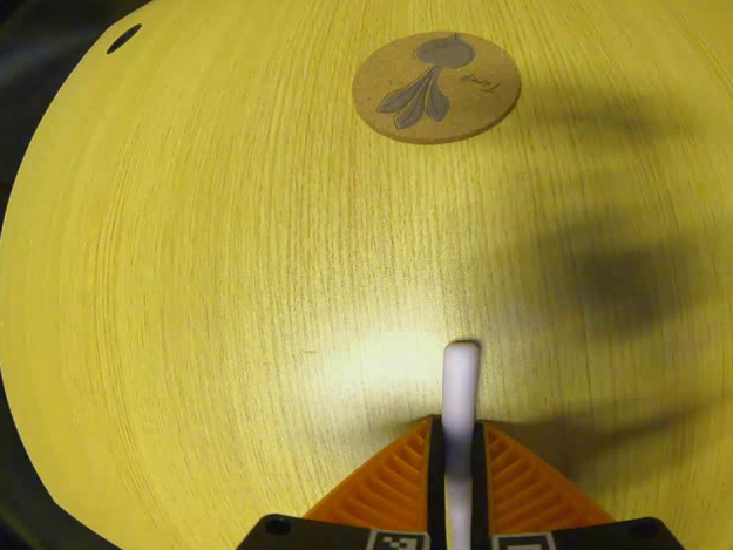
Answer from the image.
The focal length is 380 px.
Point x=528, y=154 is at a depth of 5.8 in.
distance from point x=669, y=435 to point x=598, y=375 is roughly 2.1 in
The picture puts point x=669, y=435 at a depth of 4.3 in.
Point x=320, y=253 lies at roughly 6.3 in from the camera.
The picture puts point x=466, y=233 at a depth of 5.8 in.
